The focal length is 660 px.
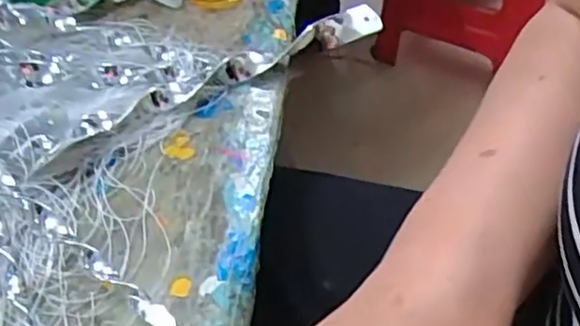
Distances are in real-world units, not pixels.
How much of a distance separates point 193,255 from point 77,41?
0.221 metres

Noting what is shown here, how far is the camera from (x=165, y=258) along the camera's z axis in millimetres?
353

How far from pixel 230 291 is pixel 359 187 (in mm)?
163

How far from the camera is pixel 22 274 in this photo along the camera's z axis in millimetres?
346

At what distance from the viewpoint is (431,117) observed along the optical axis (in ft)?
4.710

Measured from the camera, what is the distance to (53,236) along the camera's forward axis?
0.335m

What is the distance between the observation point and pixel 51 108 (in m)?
0.417

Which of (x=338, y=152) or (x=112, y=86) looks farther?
(x=338, y=152)

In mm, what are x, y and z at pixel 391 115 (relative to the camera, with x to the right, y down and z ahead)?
(218, -102, 1434)

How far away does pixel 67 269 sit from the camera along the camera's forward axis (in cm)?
35.2

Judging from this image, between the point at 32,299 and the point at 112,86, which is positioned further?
the point at 112,86

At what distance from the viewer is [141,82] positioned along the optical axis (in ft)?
1.416

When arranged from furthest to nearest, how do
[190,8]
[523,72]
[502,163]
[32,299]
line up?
[190,8]
[32,299]
[523,72]
[502,163]

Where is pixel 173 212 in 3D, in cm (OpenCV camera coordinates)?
(-6.6, 2.8, 37.5)

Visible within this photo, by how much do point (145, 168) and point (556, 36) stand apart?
9.43 inches

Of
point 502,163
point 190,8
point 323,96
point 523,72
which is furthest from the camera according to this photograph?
point 323,96

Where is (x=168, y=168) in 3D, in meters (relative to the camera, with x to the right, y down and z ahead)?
(-0.073, 0.003, 0.399)

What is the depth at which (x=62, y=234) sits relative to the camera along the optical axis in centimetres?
33.6

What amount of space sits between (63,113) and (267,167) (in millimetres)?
133

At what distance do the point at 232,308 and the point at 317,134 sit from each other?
1099 mm

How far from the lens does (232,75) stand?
0.447 m

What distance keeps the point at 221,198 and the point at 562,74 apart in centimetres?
18.9

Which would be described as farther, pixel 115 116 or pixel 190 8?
pixel 190 8
